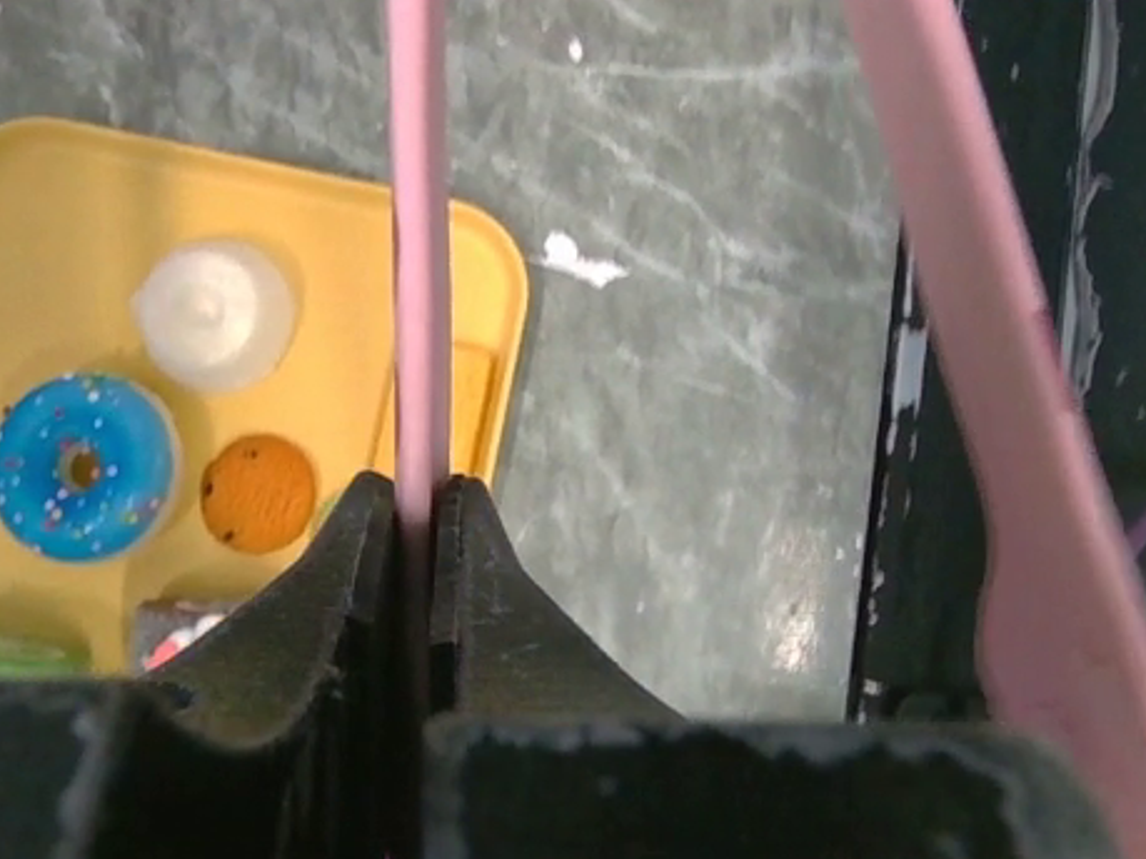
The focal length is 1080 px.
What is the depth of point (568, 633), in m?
0.091
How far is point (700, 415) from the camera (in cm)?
40.9
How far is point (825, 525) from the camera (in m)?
0.406
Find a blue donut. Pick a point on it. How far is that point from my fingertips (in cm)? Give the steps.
Where the fingertips would meet: pixel (427, 495), depth ≈ 14.9 cm
Blue donut: pixel (81, 450), depth ≈ 38.4 cm
Ahead = object depth − fingertip depth = 38.4 − 14.9 = 23.5 cm
Right of the fingertips ≈ -13.3 cm
Down from the fingertips ≈ 1.2 cm
Total distance = √(ahead² + right² + down²) = √(23.5² + (-13.3)² + 1.2²) = 27.0 cm
